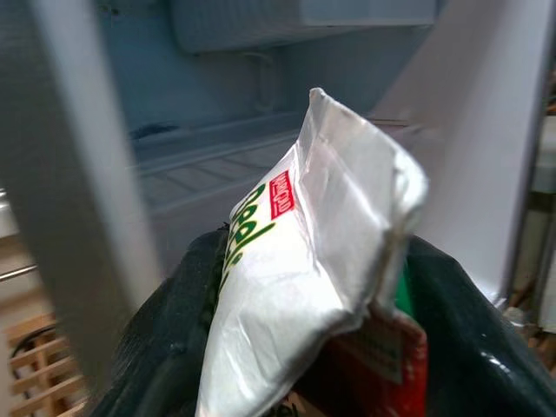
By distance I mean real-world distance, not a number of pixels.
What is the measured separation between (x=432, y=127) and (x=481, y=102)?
57 millimetres

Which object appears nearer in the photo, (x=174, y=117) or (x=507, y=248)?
(x=507, y=248)

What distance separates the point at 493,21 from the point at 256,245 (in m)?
0.374

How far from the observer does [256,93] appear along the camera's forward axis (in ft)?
1.767

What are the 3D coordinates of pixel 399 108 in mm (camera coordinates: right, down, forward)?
(144, -122, 421)

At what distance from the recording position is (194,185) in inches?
11.89

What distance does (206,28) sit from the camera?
15.03 inches

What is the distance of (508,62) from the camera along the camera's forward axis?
32.6 cm

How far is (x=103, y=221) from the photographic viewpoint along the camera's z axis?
0.097 metres

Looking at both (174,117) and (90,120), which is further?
(174,117)

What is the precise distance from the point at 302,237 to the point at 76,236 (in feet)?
0.222

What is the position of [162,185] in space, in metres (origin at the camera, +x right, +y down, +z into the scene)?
(-0.102, -0.021, 0.304)

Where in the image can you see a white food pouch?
[303, 287]

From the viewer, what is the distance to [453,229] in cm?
42.0

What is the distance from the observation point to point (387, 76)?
1.374ft

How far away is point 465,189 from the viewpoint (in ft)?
1.294

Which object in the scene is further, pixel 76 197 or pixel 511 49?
pixel 511 49

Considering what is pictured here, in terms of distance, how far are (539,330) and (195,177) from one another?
40.4 cm
